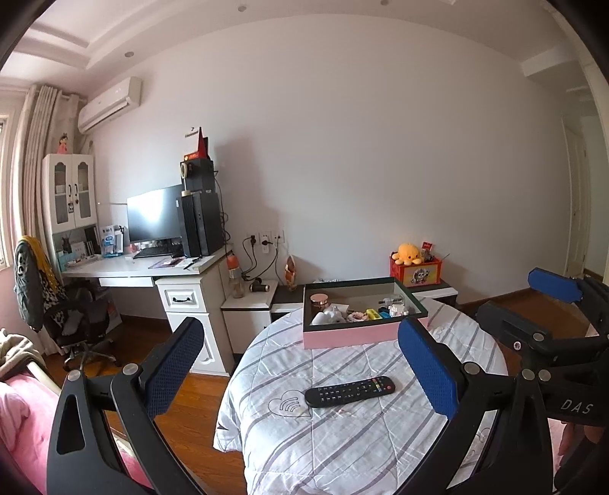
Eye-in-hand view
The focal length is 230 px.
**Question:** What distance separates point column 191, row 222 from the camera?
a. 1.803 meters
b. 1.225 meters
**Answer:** b

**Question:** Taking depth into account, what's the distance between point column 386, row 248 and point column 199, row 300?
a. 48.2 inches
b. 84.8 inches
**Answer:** a

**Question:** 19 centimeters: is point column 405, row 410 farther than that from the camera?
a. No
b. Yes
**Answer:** b

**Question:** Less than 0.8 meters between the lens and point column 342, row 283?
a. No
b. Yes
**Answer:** b

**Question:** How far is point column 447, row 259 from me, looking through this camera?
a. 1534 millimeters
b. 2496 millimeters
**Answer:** a

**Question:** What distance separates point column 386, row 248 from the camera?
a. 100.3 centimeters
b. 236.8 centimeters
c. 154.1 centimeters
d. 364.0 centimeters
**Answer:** c

